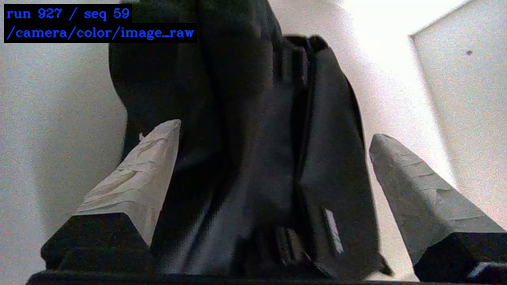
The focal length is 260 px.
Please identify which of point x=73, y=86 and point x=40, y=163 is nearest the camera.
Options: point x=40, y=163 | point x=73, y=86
point x=40, y=163
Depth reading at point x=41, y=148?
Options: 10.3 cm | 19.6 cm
19.6 cm
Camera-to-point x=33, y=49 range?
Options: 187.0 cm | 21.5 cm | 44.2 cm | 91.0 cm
21.5 cm
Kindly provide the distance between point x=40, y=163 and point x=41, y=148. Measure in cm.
1.2 cm
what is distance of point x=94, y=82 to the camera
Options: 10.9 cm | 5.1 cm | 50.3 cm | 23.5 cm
23.5 cm
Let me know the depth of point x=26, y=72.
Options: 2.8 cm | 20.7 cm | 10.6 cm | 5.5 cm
20.7 cm
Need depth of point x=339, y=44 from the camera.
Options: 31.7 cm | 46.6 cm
46.6 cm
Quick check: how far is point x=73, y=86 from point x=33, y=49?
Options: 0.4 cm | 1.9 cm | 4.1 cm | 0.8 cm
4.1 cm
